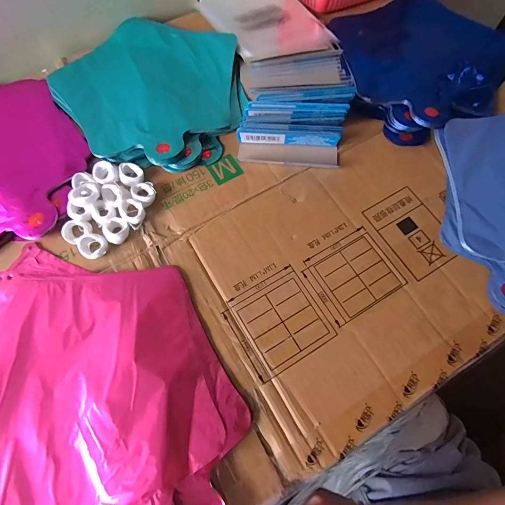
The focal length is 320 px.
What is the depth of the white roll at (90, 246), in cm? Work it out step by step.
Edge pixels: (75, 245), (108, 245)
True size ≈ 3.3 cm
Apparent size = 108 - 75 = 33 px
Distance = focal length × true size / apparent size = 320 × 3.3 / 33 = 32.0 cm
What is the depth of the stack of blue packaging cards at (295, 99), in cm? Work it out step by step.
Edge pixels: (300, 53), (301, 166)
True size ≈ 13.4 cm
Apparent size = √((301 - 300)² + (166 - 53)²) = 113 px
Distance = focal length × true size / apparent size = 320 × 13.4 / 113 = 37.9 cm
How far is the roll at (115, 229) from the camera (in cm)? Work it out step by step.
Edge pixels: (105, 238), (127, 223)
True size ≈ 2.7 cm
Apparent size = √((127 - 105)² + (238 - 223)²) = 27 px
Distance = focal length × true size / apparent size = 320 × 2.7 / 27 = 32.0 cm
